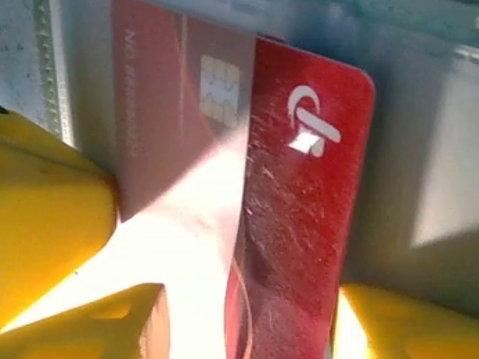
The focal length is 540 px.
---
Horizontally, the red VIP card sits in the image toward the right.
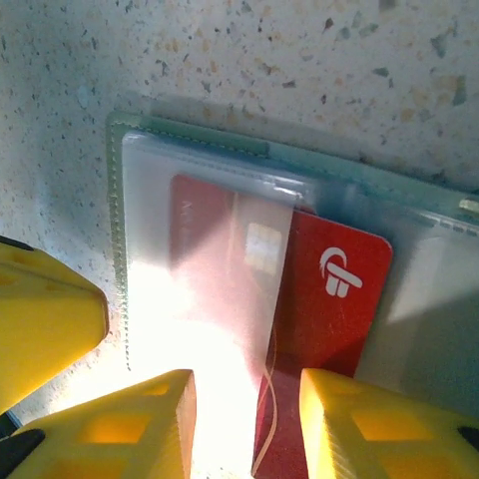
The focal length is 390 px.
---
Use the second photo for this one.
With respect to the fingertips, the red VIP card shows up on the right side of the frame.
